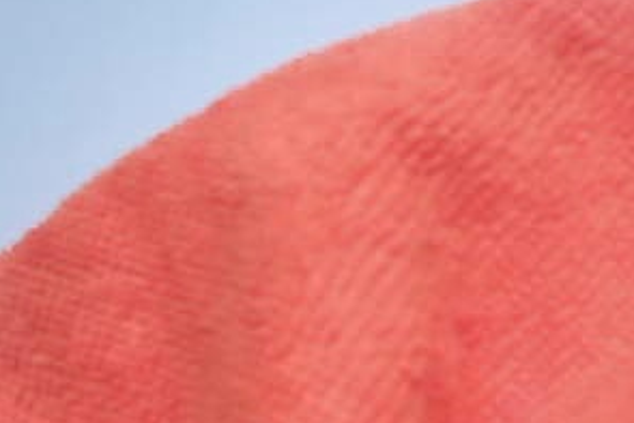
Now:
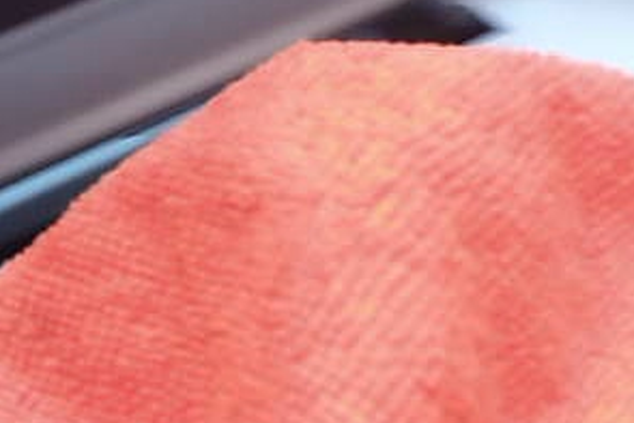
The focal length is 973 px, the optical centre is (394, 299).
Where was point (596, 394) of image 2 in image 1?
moved
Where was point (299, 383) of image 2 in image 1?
moved
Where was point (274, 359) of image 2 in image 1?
moved
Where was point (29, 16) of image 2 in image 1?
out of view
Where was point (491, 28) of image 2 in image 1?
out of view
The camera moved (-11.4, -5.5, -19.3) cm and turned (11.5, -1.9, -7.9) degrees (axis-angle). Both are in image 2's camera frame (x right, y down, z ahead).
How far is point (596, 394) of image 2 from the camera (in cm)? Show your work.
Match in image 1: it moved, so can't triangulate
Depth ≈ 10.9 cm
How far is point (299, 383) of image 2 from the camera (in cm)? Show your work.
Match in image 1: it moved, so can't triangulate
Depth ≈ 9.7 cm
